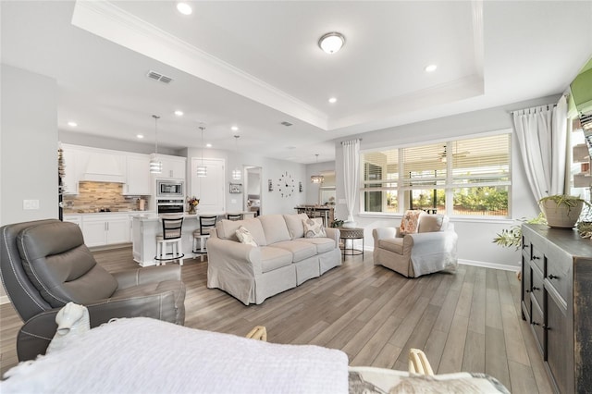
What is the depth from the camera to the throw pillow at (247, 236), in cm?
307.4
